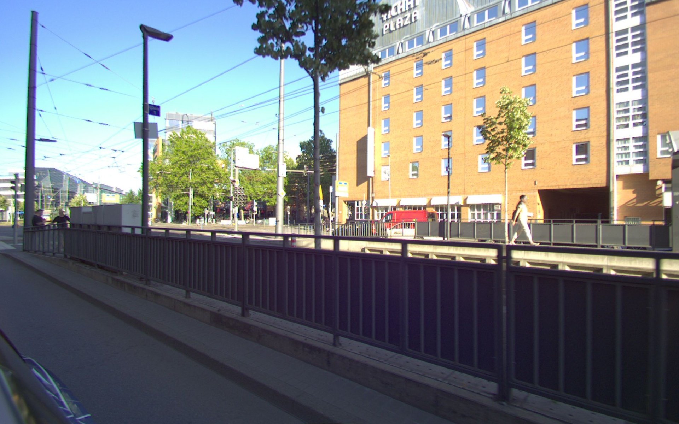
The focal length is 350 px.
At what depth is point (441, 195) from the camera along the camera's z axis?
122 feet

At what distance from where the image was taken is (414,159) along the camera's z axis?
129 ft

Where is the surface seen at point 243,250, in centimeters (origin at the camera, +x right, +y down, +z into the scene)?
(-404, 173, 1573)

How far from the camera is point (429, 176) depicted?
37925 millimetres

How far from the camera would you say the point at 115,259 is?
696 cm

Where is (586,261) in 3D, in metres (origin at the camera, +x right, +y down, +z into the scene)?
(6.82, 1.32, 9.52)

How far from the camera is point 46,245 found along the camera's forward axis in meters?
11.3

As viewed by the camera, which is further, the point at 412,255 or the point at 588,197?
the point at 588,197

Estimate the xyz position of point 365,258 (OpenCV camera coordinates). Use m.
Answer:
(1.12, 1.66, 12.73)

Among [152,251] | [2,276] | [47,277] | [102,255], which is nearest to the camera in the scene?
[152,251]

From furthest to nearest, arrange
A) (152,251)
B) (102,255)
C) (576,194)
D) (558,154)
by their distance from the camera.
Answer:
(576,194) → (558,154) → (102,255) → (152,251)

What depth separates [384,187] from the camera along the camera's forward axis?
42.0m

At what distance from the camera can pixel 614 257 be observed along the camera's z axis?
9.14 m

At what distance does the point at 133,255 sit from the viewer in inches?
249

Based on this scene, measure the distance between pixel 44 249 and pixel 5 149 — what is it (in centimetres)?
1768

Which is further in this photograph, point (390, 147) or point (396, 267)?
point (390, 147)

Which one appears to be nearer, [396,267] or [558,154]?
[396,267]

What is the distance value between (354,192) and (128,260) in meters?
39.4

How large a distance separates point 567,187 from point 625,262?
78.1ft

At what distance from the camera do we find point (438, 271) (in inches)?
373

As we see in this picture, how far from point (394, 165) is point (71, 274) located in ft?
118

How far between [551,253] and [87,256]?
39.9ft

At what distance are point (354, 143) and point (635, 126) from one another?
2763 cm
